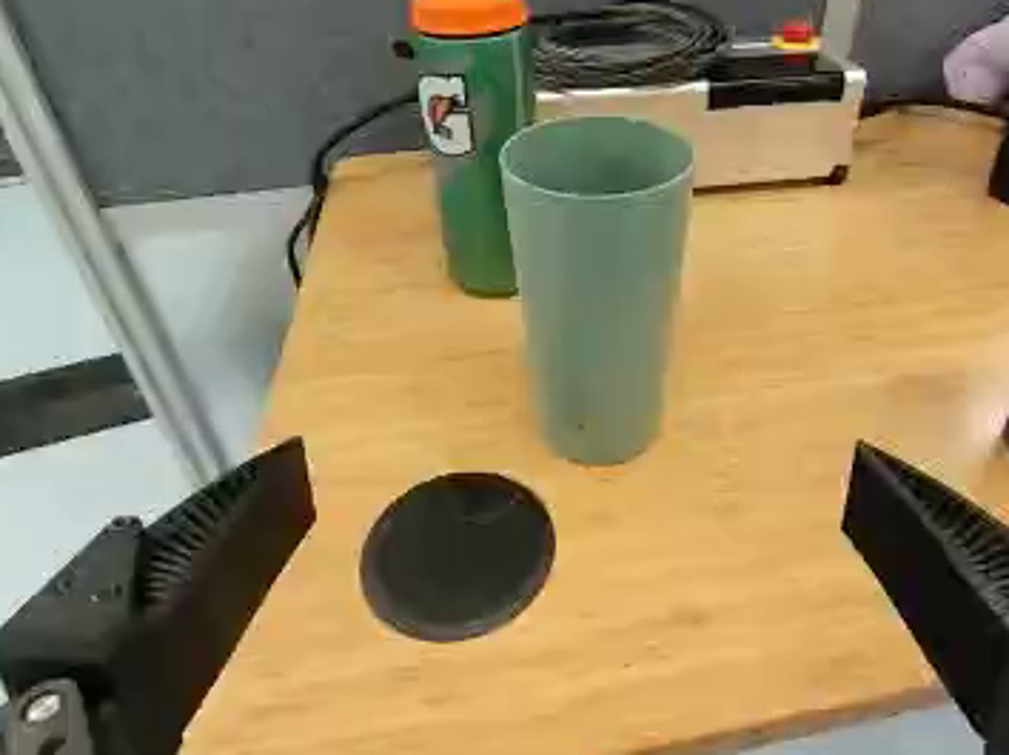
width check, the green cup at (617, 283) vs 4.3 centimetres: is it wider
Yes
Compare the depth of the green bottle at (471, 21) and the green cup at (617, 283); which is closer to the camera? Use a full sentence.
In this photo, of the green bottle at (471, 21) and the green cup at (617, 283), the one closer to the camera is the green cup.
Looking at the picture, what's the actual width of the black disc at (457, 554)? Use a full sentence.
The black disc at (457, 554) has a width of 9 centimetres.
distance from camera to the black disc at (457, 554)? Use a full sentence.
The camera sees the black disc at (457, 554) at a depth of 33 centimetres.
